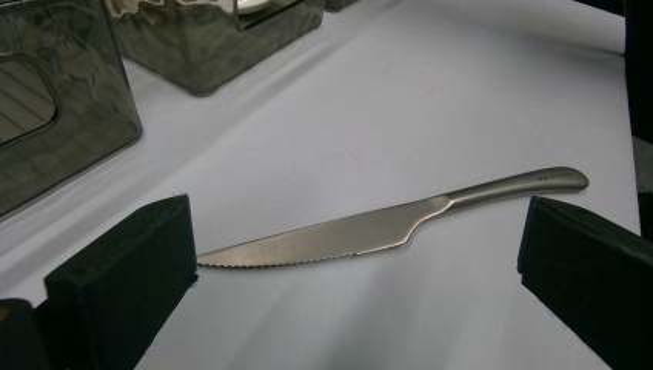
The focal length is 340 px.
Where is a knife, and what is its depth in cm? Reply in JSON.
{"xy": [385, 232], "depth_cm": 16.9}
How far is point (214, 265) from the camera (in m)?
0.144
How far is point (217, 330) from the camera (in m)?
0.128
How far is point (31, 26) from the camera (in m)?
0.117
